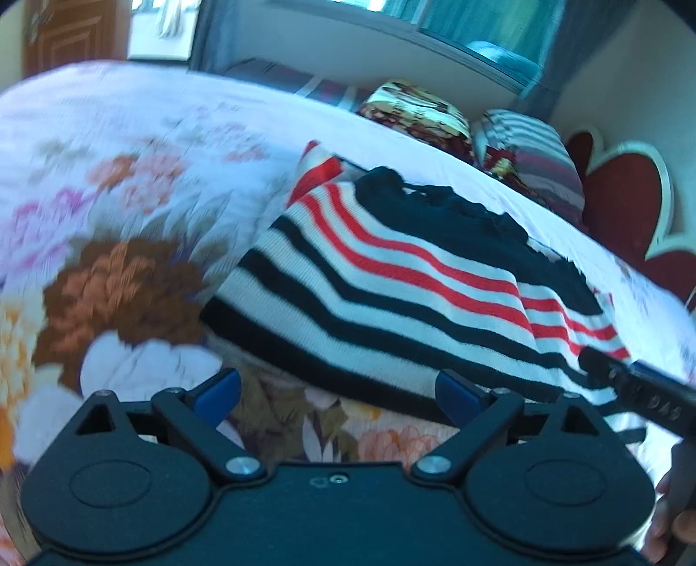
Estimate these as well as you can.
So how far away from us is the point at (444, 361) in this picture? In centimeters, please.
19.4 centimeters.

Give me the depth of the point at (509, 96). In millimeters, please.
1471 millimeters.

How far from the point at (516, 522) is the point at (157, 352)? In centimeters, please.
18.6 centimeters.

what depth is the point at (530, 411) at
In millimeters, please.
82 millimeters.

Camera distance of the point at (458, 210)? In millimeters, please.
360 millimeters.

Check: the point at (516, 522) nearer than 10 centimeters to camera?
Yep.

